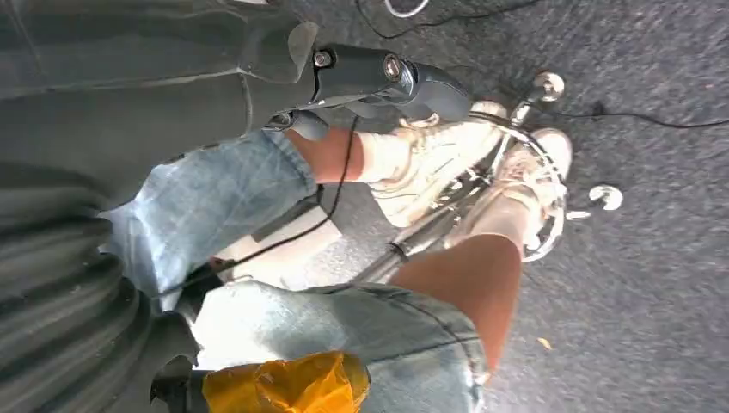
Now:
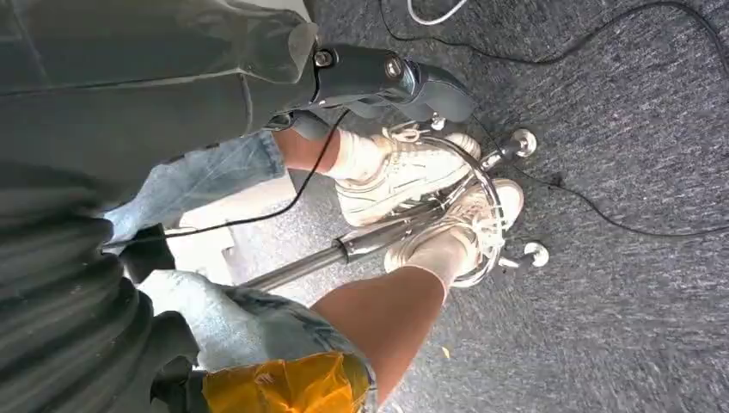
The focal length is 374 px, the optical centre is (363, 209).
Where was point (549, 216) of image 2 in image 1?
[605, 151]
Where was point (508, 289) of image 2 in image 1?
[589, 248]
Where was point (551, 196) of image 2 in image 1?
[599, 129]
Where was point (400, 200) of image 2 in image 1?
[440, 186]
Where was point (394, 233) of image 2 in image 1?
[444, 223]
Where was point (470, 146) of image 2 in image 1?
[494, 109]
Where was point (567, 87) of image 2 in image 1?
[574, 10]
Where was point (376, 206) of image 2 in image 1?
[418, 200]
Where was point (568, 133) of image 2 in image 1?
[593, 56]
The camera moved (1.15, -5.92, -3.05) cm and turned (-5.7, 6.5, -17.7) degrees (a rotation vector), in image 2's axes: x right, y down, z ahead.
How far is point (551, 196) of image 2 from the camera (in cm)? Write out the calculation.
Match in image 1: (599, 129)
Lens distortion: small
Corrected for the turn = (599, 129) rotated by (5.7, -6.5, 17.7) degrees = (565, 163)
Shift in y = 163 - 196 = -33 px
Pixels from centre = 163 - 209 = -46 px
Depth = (focal length * move down - pixels from centre * move ahead) / shift = (374 * (-5.92) - (-46) * (-3.05)) / (-33) = (-2214.08 - 140.3) / (-33) = -2354.38 / (-33) = 71.3 cm
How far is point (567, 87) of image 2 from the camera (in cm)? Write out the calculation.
Match in image 1: (574, 10)
Lens distortion: small
Corrected for the turn = (574, 10) rotated by (5.7, -6.5, 17.7) degrees = (584, 43)
Shift in y = 43 - 87 = -44 px
Pixels from centre = 43 - 209 = -166 px
Depth = (focal length * move down - pixels from centre * move ahead) / shift = (374 * (-5.92) - (-166) * (-3.05)) / (-44) = (-2214.08 - 506.3) / (-44) = -2720.38 / (-44) = 61.8 cm
